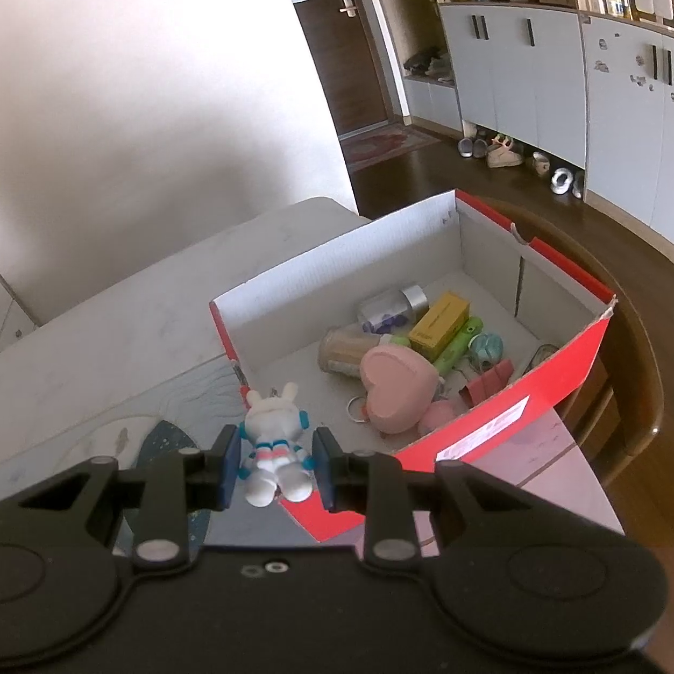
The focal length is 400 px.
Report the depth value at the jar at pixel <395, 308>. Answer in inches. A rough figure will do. 14
